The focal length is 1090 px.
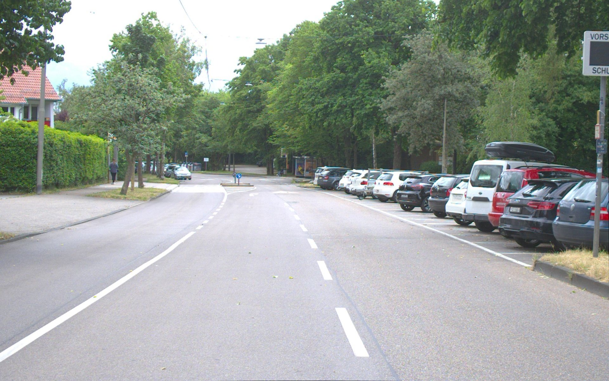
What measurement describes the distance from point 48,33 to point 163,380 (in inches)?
677

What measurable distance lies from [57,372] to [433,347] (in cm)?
315

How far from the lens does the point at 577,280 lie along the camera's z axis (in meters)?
14.3

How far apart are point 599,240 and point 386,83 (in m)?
53.4

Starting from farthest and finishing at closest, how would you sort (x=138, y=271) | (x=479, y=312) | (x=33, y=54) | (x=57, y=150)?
(x=57, y=150) → (x=33, y=54) → (x=138, y=271) → (x=479, y=312)

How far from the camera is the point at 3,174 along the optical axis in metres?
44.5

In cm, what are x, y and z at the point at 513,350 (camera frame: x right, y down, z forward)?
(178, 136, 915)

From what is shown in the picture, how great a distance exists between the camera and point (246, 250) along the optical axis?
1962 cm

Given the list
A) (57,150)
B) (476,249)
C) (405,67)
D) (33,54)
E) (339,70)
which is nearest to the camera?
(476,249)

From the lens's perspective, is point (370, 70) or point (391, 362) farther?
point (370, 70)

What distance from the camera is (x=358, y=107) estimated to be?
70.5m

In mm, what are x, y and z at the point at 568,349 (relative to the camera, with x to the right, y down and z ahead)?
(2252, 1368, 9204)

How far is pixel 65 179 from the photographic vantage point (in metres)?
53.2

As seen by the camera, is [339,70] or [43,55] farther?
[339,70]

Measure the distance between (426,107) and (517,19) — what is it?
3758 cm

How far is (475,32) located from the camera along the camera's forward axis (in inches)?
992

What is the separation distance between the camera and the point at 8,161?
153 feet

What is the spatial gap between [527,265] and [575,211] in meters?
1.79

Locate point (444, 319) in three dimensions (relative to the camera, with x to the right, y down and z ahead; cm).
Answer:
(141, 132, 1085)

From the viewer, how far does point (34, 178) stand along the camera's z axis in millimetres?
47221

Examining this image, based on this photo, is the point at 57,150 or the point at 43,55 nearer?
the point at 43,55

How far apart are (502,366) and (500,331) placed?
1.71m

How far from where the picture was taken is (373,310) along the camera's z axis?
11.4 meters
